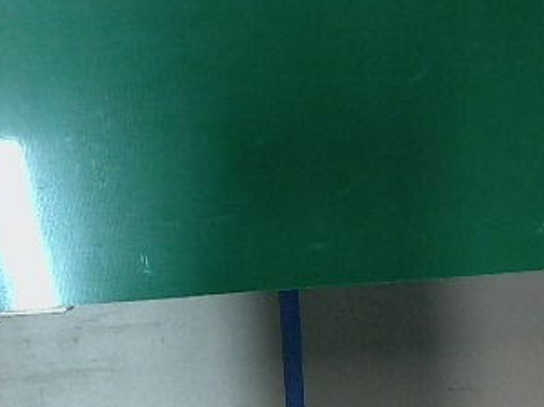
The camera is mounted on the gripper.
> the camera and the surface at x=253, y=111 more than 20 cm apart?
yes
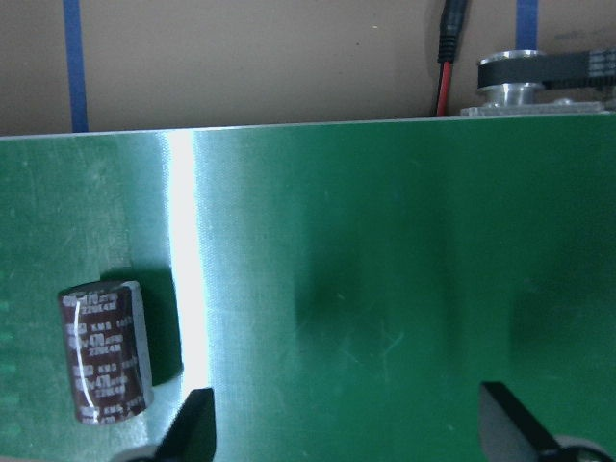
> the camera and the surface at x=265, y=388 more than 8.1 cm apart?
yes
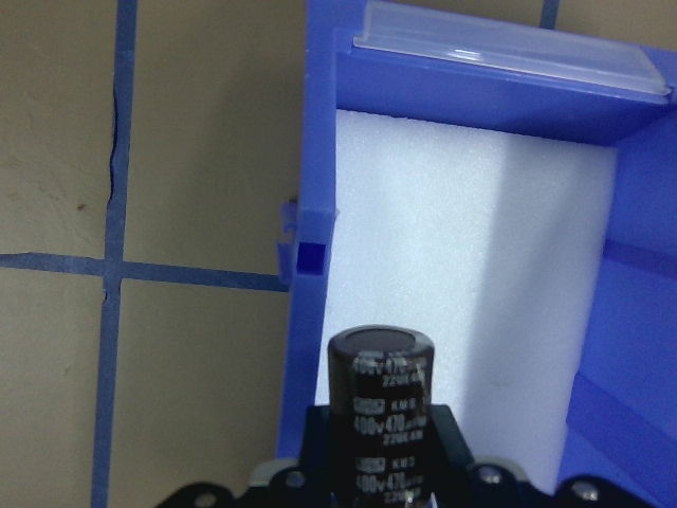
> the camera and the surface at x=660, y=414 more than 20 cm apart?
yes
